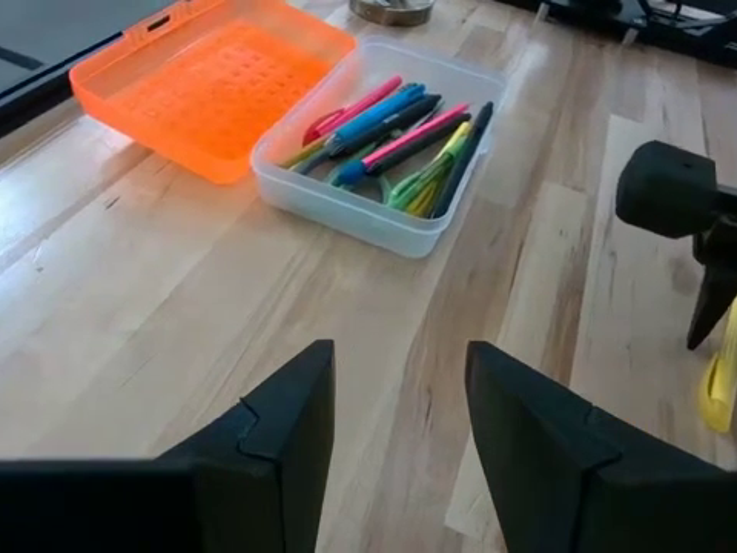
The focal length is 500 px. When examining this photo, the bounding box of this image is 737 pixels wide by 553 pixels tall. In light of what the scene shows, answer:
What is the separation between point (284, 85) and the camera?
42.1 centimetres

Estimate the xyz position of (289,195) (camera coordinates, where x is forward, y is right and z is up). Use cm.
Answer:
(31.0, -4.9, 5.0)

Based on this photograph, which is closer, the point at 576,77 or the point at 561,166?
the point at 561,166

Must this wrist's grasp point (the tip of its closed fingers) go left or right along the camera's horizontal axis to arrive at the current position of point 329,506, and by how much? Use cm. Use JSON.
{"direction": "left", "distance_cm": 2.6}

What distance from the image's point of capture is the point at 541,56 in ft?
1.799

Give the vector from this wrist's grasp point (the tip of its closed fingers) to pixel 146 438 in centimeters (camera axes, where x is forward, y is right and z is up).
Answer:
(11.5, -11.0, -5.4)

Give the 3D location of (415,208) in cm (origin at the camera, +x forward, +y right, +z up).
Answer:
(33.1, 3.1, 4.5)

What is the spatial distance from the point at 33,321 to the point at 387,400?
0.189 meters

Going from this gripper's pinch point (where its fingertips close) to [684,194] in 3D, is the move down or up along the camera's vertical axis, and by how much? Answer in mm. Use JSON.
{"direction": "up", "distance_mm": 63}

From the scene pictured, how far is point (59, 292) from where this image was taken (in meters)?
0.269

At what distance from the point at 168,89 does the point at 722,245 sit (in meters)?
0.385

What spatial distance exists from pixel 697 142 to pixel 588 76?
13.1 cm

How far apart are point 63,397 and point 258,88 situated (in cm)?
28.3

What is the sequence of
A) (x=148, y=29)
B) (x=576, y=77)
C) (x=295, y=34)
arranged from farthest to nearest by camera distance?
(x=576, y=77)
(x=295, y=34)
(x=148, y=29)

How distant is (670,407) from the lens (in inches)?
10.68

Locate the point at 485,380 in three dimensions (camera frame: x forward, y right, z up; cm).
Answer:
(9.0, 2.1, -1.9)

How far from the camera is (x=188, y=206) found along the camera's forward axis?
1.064 ft

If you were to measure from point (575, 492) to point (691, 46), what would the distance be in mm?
710

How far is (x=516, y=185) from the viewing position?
38.6 cm

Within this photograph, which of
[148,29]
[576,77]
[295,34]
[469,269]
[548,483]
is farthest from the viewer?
[576,77]

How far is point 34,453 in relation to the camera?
0.699ft

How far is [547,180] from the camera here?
0.396 meters

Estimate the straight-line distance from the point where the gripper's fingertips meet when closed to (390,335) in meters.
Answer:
0.170

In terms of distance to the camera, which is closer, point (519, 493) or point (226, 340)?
point (519, 493)

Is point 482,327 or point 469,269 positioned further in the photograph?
point 469,269

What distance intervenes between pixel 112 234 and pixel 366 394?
0.184m

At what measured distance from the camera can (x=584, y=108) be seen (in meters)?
0.483
